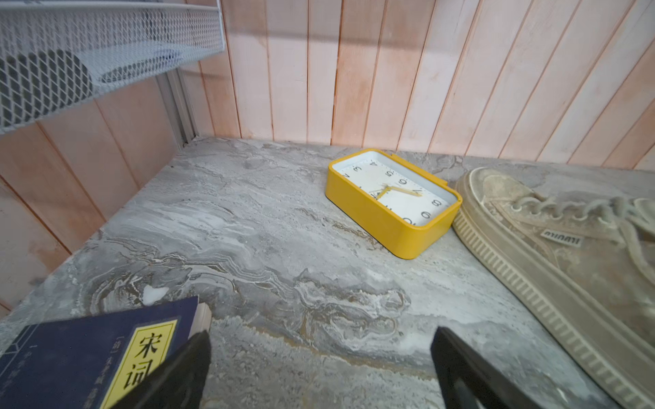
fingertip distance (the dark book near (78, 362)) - 175 mm
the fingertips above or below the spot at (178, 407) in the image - above
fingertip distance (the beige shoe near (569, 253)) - 220 mm
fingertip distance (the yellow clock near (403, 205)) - 194 mm
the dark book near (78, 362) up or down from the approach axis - down
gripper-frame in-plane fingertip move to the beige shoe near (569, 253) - right: 201 mm, down: 25 mm
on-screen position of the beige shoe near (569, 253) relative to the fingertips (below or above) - above
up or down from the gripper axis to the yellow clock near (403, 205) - down
